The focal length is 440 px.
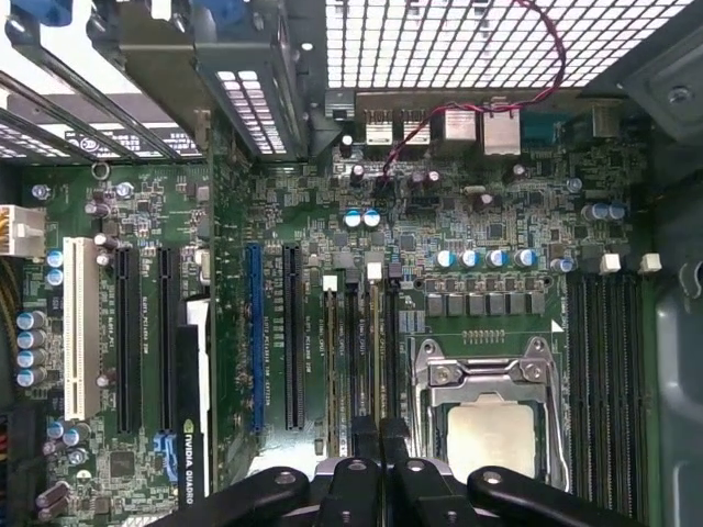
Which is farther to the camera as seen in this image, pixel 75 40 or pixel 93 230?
pixel 93 230

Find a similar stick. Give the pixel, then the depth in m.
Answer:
(333, 373), 0.217 m

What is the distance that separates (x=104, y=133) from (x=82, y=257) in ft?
0.20

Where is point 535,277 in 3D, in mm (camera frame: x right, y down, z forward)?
(95, 4, 223)

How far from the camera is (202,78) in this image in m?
0.13

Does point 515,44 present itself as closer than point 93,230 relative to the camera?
Yes

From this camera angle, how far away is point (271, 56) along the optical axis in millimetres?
118

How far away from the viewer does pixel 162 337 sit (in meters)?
0.21

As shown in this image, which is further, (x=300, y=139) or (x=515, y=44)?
(x=300, y=139)

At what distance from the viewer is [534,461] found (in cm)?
21.6

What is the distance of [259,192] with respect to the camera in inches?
8.70

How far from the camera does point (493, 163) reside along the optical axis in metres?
0.21

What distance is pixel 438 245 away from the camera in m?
0.22

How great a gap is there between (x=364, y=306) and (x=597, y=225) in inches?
5.07

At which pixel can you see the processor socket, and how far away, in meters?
[488,429], 0.213 meters

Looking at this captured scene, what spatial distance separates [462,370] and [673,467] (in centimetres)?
11.7

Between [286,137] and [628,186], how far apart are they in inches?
7.03

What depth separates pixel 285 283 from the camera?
0.705ft

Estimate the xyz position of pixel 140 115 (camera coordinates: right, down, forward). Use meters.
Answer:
(-0.078, -0.057, 0.161)
